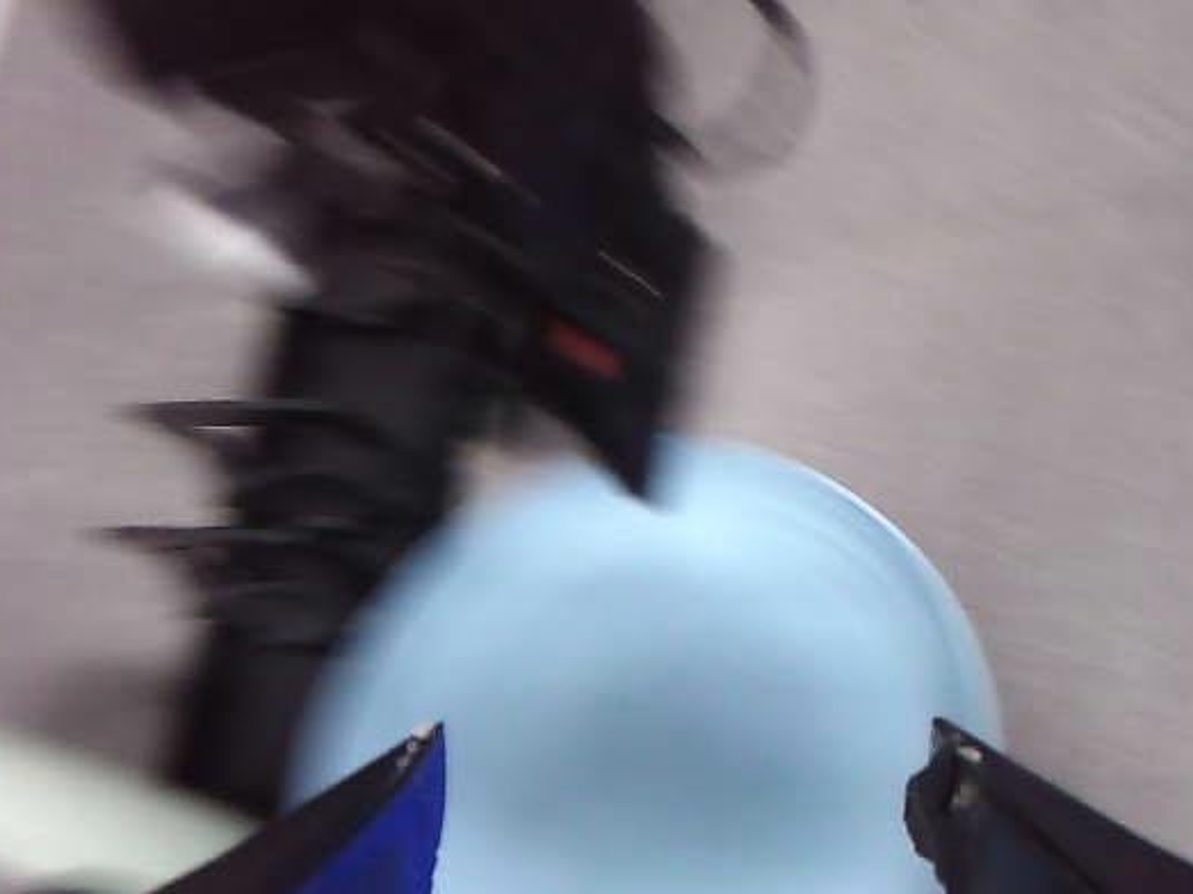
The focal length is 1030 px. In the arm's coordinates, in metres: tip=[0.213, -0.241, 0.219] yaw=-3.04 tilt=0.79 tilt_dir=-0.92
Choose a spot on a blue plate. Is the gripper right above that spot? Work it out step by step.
Blue plate: at (648, 774)
Where the gripper would land: (1022, 819)
Error right in the picture ≈ -0.105 m
Error up in the picture ≈ 0.015 m
Picture right, in the arm's axes = (cos(yaw), sin(yaw)) = (cos(-3.04), sin(-3.04)) = (-0.995, -0.101)
Picture up, in the arm's axes = (-sin(yaw), cos(yaw)) = (0.101, -0.995)
Move = error right * picture right + error up * picture up = -0.105 * (-0.995, -0.101) + 0.015 * (0.101, -0.995) = (0.106, -0.004) m
New position = tip + move = (0.213, -0.241) + (0.106, -0.004) = (0.319, -0.245) m
Distance to move = sqrt(0.106^2 + (-0.004)^2) = 0.106 m
Lined up (within 0.02 m)? 0.106 >= 0.02, so no
